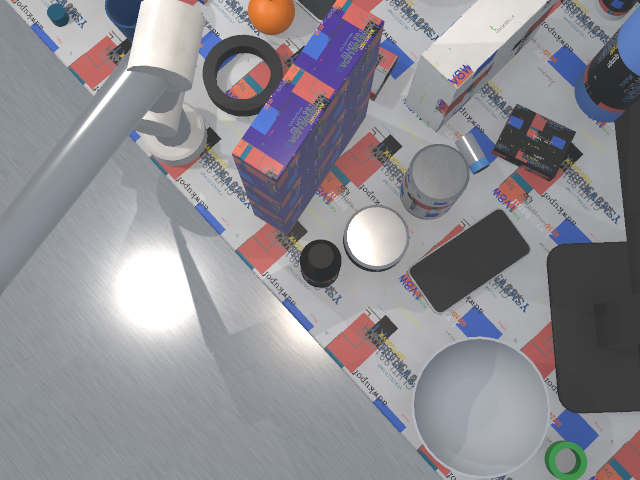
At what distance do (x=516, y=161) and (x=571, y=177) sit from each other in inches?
3.19

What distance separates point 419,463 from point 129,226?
2.789ft

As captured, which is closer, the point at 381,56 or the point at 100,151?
the point at 100,151

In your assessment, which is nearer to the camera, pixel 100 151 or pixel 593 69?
pixel 100 151

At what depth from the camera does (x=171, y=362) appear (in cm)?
175.0

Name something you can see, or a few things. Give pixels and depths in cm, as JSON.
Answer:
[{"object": "battery", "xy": [472, 153], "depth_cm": 103.0}, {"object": "box", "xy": [533, 142], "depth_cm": 103.2}]

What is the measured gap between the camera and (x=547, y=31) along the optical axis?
3.567ft

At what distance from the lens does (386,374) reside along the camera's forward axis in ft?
3.294

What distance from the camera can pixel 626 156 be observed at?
3.138 ft

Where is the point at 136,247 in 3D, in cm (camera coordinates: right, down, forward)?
(-42.4, 1.7, 179.4)

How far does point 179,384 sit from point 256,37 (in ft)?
3.079

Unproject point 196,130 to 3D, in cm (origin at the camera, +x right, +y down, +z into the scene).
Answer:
(-16.3, -14.4, 102.2)

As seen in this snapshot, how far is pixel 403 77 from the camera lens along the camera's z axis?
107.4cm

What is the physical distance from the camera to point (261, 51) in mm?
1054

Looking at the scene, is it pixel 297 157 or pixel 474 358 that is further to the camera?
pixel 474 358

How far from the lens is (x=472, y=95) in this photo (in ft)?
3.464

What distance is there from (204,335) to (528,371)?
956 millimetres

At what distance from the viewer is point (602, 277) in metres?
1.018
